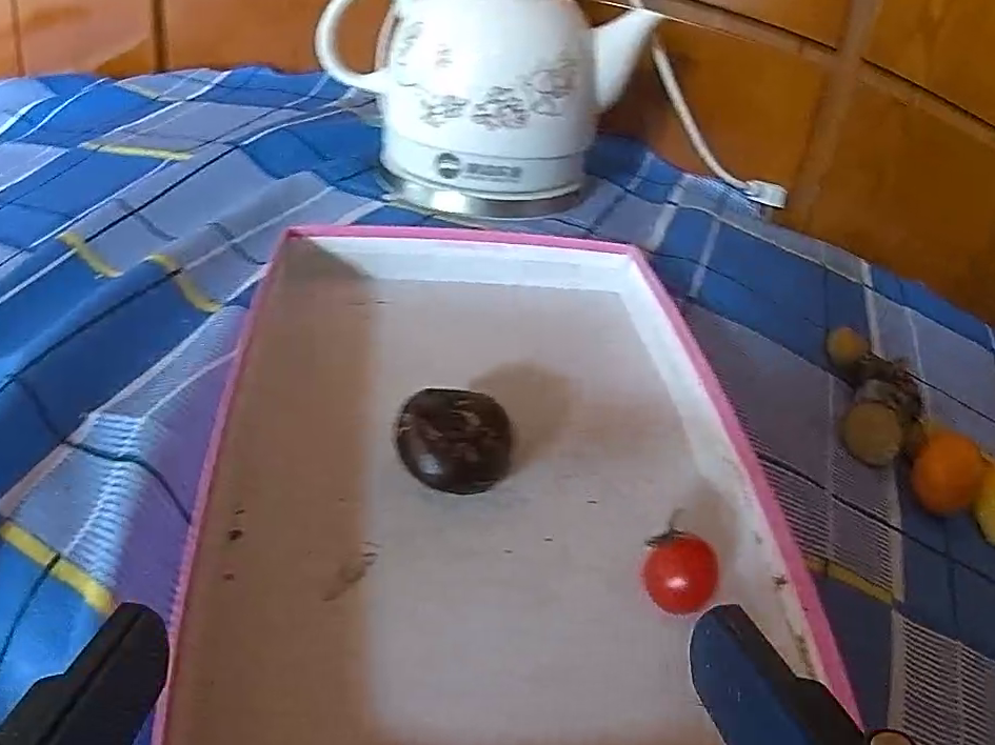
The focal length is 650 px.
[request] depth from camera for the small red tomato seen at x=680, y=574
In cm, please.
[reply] 18.9 cm
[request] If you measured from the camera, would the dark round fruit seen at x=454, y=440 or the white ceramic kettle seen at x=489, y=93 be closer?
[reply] the dark round fruit
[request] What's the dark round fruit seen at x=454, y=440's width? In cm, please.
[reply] 4.2 cm
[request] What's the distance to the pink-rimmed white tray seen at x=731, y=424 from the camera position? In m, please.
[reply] 0.232 m
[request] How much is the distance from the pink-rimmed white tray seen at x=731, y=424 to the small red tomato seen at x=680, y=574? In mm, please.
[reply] 74 mm
